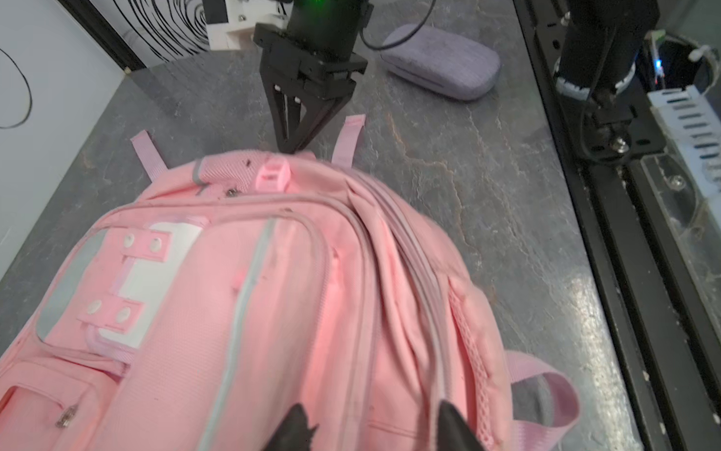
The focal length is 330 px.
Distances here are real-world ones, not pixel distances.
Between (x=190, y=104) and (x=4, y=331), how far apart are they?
0.364m

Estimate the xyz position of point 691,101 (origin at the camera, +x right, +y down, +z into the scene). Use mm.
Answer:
(306, -106, 289)

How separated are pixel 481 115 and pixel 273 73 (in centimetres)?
22.1

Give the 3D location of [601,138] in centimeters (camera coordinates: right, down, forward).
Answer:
(22.0, -7.4, 28.9)

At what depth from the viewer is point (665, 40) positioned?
12.99 inches

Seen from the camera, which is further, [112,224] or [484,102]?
[484,102]

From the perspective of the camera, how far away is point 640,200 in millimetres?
264

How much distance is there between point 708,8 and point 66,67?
93.0 cm

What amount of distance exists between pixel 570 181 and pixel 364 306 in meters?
0.231

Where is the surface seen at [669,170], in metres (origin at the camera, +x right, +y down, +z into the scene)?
(0.263, -0.043, 0.265)

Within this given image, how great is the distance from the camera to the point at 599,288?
0.805 feet

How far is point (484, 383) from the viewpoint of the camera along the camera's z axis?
0.174 metres

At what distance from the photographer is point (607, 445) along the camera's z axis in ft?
0.656

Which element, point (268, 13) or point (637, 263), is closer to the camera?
point (637, 263)

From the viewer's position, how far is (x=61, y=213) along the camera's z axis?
0.500 meters

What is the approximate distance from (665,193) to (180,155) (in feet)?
1.833

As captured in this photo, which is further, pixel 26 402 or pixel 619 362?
pixel 26 402

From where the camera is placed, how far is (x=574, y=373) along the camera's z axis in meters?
0.223

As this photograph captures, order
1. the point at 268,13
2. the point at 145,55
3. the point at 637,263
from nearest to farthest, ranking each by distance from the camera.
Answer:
1. the point at 637,263
2. the point at 268,13
3. the point at 145,55

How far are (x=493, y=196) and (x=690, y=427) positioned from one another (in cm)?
19.9

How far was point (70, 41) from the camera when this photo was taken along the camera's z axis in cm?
61.6

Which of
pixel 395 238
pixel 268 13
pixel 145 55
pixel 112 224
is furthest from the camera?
pixel 145 55

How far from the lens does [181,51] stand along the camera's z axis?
27.42 inches
